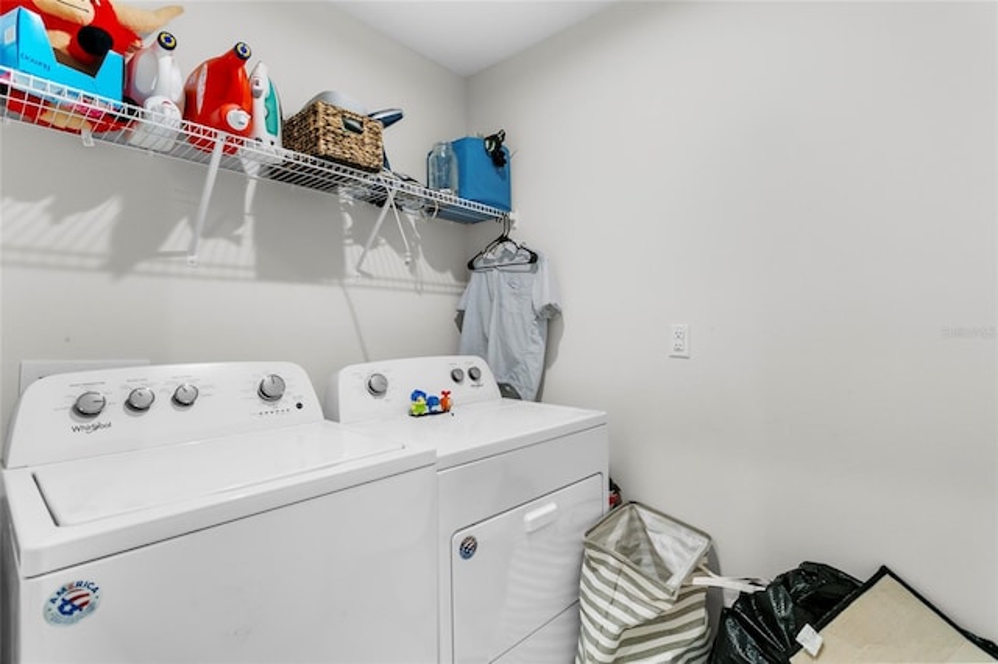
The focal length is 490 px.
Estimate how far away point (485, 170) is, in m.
2.04
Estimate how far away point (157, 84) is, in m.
1.24
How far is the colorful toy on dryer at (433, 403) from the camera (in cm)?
163.8
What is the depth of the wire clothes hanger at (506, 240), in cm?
216.1
